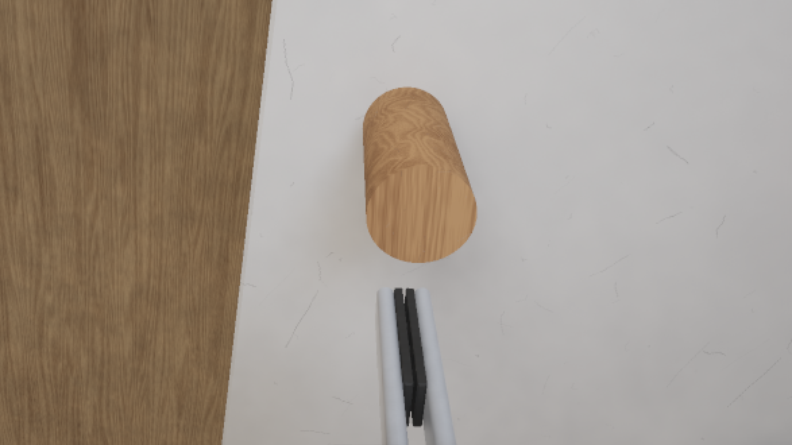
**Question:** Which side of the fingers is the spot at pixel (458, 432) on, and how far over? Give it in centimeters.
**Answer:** Approximately 5 centimeters to the right.

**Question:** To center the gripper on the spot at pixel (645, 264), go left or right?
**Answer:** It's right for the spot at pixel (645, 264).

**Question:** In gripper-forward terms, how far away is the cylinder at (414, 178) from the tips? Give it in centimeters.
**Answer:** Still 4 centimeters.

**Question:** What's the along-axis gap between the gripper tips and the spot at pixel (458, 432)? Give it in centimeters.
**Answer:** 11 centimeters ahead.

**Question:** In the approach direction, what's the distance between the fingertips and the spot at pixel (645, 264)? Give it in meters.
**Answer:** 0.11 meters or so.

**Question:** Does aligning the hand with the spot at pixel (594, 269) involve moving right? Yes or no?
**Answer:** Yes

